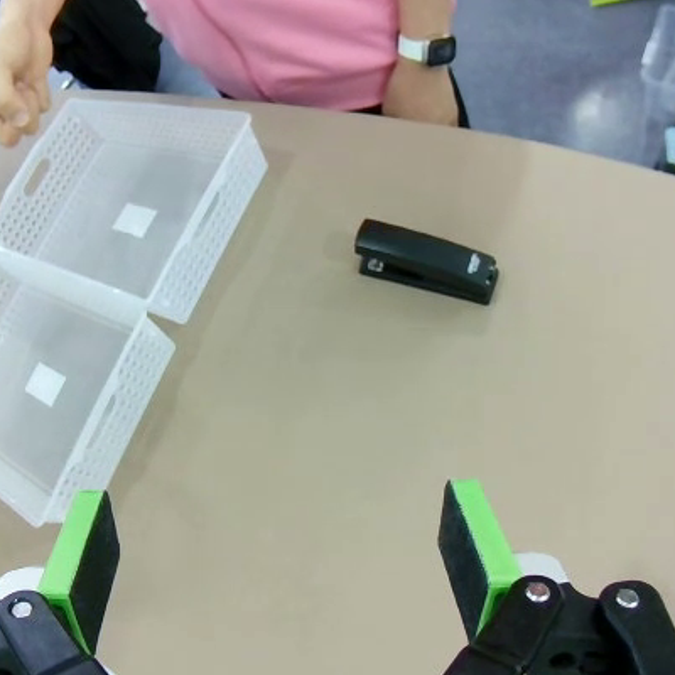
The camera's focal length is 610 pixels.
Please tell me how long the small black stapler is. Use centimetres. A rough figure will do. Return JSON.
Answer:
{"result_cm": 12}
